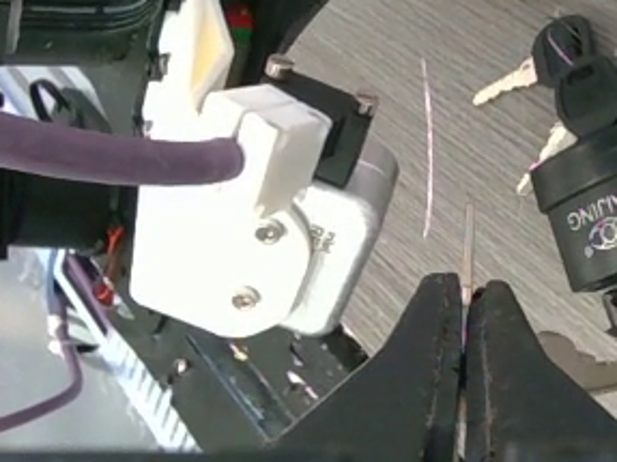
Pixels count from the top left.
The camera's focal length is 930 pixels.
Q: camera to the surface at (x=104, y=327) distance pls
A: 0.611m, roughly.
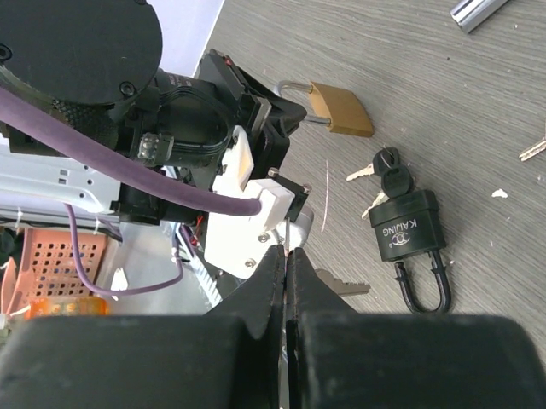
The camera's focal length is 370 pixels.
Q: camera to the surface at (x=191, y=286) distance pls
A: 0.586m, roughly.
